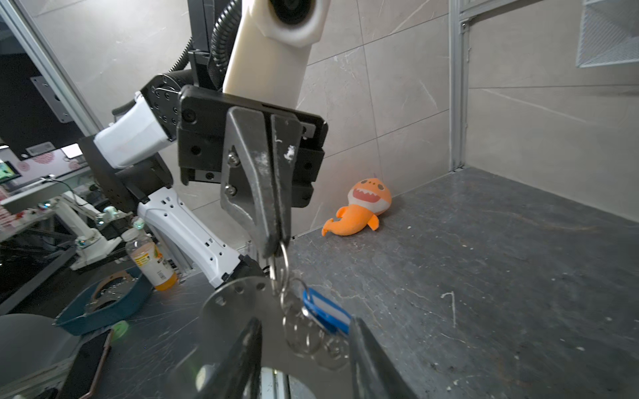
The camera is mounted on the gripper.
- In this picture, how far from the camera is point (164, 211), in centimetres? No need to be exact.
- 41 centimetres
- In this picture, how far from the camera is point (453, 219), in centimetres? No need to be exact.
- 58 centimetres
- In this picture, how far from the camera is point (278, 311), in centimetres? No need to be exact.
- 10 centimetres
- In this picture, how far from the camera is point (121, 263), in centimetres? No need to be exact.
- 99 centimetres
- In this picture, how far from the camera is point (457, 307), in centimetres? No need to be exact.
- 40 centimetres
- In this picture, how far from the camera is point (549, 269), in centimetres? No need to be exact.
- 40 centimetres
